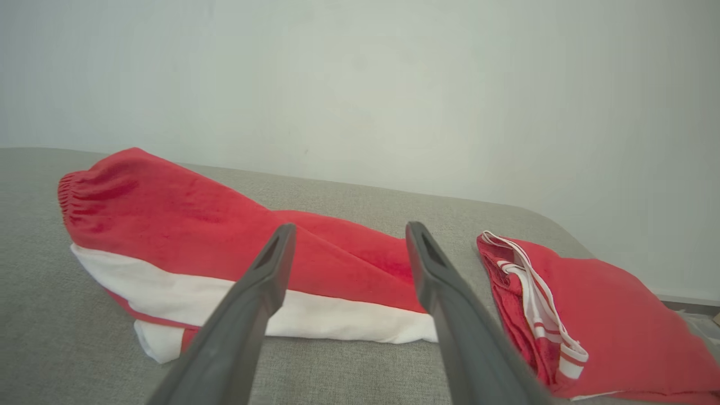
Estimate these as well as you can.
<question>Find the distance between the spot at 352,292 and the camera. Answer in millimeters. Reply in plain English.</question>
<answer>I'd say 221 mm.</answer>
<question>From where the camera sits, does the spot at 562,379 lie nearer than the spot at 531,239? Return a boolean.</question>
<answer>True</answer>
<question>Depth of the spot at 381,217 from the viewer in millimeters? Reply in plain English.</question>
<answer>Estimated at 372 mm.</answer>
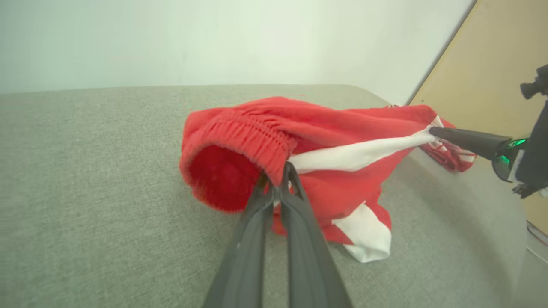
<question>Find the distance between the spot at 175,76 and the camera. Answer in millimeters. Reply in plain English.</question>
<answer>I'd say 469 mm.</answer>
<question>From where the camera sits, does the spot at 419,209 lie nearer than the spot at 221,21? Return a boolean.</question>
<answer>True</answer>
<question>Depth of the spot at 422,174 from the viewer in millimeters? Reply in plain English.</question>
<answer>Estimated at 310 mm.</answer>
